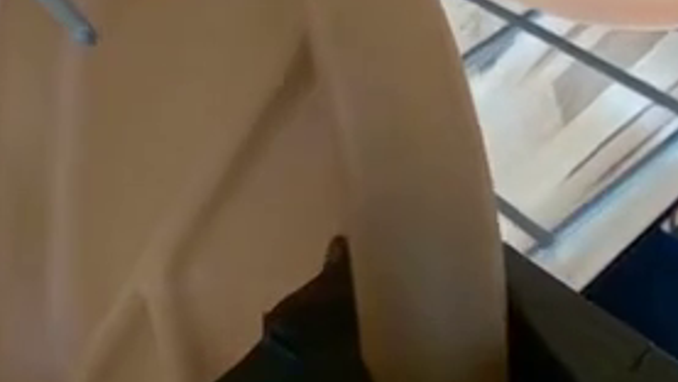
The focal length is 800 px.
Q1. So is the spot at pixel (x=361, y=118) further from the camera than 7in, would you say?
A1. No.

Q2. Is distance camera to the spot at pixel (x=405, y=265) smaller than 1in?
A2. No.

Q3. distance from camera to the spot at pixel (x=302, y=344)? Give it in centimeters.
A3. 7.5

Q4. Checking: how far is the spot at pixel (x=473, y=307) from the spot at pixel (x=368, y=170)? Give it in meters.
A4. 0.016

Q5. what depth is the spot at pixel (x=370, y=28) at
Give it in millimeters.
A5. 75

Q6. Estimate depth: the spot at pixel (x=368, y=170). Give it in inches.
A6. 2.8

